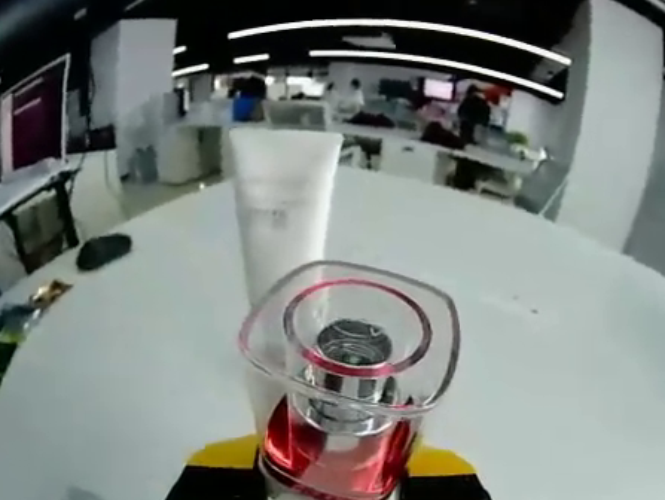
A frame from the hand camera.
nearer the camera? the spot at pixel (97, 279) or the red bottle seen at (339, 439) The red bottle seen at (339, 439).
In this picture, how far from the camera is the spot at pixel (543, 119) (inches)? Around 131.8 inches.
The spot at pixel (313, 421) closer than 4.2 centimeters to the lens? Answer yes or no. No.
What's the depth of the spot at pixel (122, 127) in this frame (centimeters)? Around 321.0 centimeters.
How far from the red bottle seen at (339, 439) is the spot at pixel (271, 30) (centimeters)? Around 492.0 centimeters.
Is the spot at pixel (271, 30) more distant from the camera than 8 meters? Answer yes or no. No.
